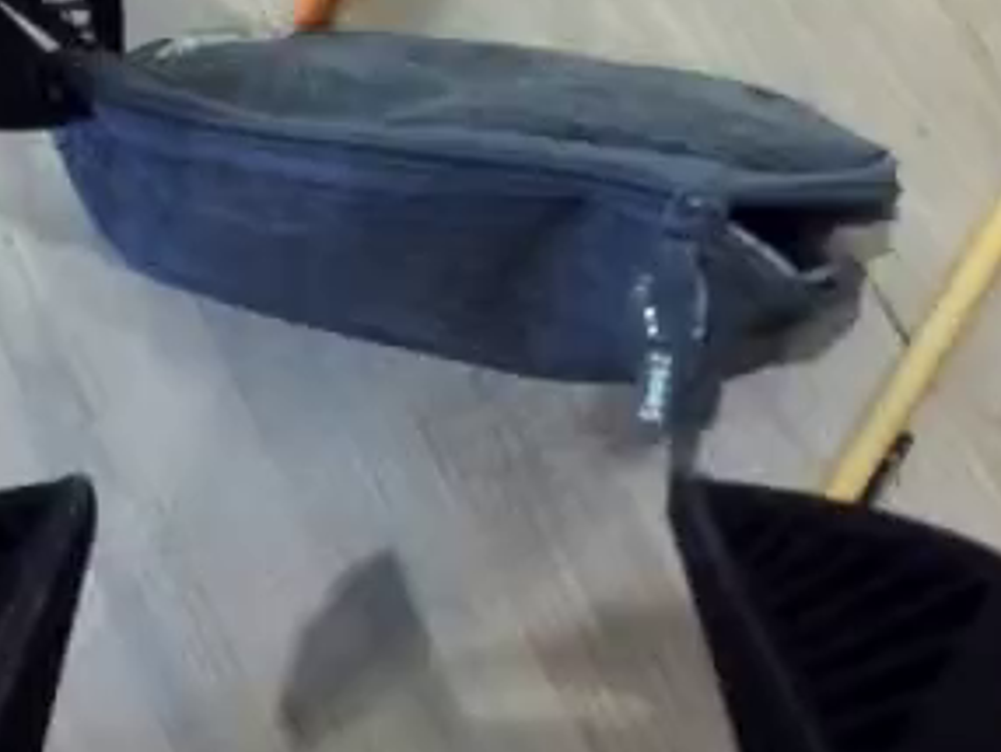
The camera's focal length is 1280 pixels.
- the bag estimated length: 20.7 cm.
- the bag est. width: 8.5 cm.
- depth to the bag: 30.9 cm.
